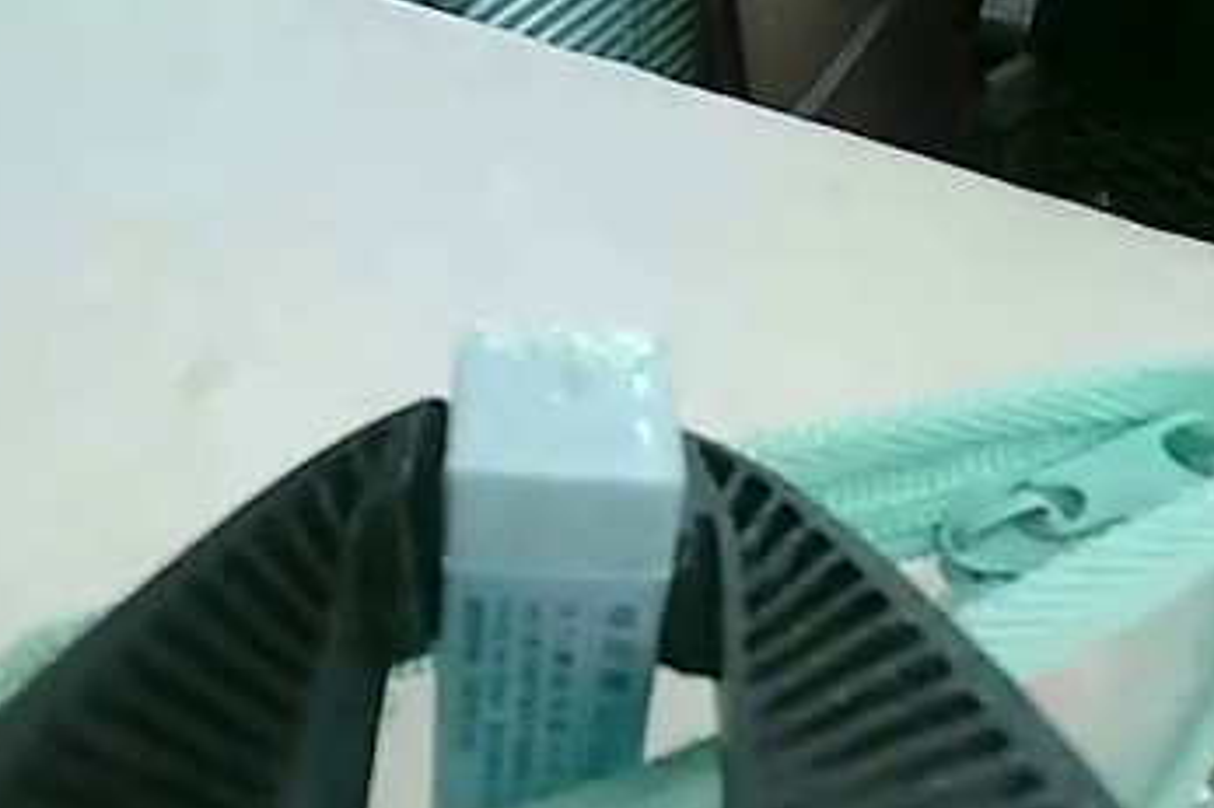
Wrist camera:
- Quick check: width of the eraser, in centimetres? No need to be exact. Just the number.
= 2
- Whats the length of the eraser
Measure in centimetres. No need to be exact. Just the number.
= 4
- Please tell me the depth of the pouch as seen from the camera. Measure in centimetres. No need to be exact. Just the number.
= 18
